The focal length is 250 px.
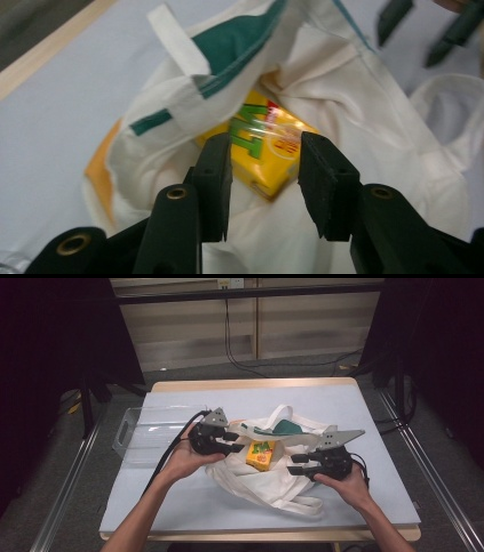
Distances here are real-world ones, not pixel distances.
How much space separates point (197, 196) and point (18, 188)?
0.257 metres

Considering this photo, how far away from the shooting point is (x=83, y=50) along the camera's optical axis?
327 millimetres

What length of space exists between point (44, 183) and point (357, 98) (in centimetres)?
30.5

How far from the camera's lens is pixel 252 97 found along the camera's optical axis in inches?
8.69

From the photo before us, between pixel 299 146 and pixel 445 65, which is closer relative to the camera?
pixel 299 146

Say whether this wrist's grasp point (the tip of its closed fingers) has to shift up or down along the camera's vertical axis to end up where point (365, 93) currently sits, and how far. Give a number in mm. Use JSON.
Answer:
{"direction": "up", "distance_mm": 48}

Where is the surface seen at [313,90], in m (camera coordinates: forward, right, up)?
(0.237, 0.068, 0.044)

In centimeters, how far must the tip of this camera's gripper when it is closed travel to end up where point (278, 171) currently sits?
7.5

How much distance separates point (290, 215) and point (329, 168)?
0.385 feet

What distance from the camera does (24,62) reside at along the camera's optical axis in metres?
0.335

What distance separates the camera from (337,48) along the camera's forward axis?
234mm

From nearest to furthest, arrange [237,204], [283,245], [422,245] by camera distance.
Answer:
[422,245] → [283,245] → [237,204]

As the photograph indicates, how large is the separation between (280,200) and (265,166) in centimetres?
2.9

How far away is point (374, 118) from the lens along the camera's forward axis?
0.217 m

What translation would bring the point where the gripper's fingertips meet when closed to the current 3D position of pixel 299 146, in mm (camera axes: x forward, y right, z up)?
(81, 35, 0)

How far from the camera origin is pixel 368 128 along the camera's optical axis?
218 millimetres

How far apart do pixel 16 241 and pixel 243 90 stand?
230 mm

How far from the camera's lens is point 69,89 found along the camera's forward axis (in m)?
0.294

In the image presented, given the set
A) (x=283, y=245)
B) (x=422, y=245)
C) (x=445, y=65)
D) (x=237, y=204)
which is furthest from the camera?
(x=445, y=65)

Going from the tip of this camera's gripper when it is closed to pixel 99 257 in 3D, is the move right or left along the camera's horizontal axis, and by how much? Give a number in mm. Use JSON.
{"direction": "left", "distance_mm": 40}

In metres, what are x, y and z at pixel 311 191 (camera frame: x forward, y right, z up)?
(0.087, 0.025, -0.019)

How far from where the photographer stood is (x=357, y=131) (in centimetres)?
21.6

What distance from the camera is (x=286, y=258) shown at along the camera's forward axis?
168 millimetres

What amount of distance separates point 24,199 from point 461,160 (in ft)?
1.208

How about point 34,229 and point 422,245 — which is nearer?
point 422,245

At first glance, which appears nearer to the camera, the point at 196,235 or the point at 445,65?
the point at 196,235

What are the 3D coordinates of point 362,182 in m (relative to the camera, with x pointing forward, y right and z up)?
(0.187, 0.091, -0.034)
